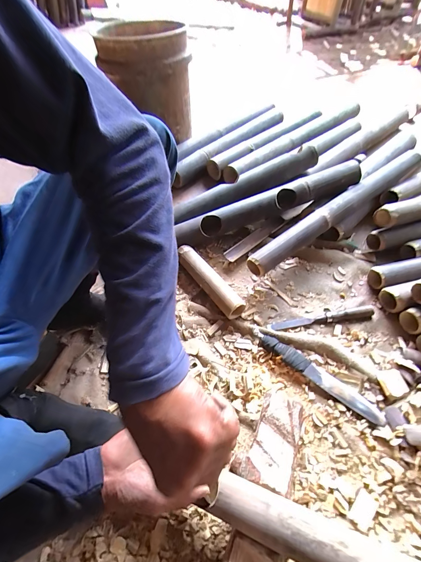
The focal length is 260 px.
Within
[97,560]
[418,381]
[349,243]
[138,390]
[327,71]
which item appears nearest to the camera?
[138,390]

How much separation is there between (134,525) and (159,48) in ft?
3.360

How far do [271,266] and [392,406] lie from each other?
0.358 meters

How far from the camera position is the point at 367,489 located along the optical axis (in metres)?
0.423

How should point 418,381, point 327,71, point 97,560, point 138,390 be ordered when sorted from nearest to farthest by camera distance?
point 138,390 < point 97,560 < point 418,381 < point 327,71

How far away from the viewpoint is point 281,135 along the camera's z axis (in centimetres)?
96.1

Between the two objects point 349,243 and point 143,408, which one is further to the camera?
point 349,243

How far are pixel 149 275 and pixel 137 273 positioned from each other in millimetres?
11

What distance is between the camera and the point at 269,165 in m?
0.757

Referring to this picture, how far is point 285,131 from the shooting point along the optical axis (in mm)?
991

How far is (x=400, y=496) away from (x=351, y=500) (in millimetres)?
80

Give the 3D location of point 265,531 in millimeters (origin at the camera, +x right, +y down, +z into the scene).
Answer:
(70, 323, 336)

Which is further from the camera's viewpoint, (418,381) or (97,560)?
(418,381)

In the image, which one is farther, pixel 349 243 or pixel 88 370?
pixel 349 243

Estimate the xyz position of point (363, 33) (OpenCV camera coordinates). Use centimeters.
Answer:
(95.2, -153.7, 161.8)

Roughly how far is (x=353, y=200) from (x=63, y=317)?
2.525 feet

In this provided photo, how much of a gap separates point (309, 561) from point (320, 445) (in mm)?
171

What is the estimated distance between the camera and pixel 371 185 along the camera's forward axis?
2.371 feet

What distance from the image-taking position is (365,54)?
1.856 m

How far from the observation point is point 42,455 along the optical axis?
247mm

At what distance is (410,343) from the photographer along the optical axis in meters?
0.552

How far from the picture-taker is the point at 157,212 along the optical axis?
0.793 ft

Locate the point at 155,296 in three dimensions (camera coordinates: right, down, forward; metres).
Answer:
(-0.050, 0.014, 0.238)
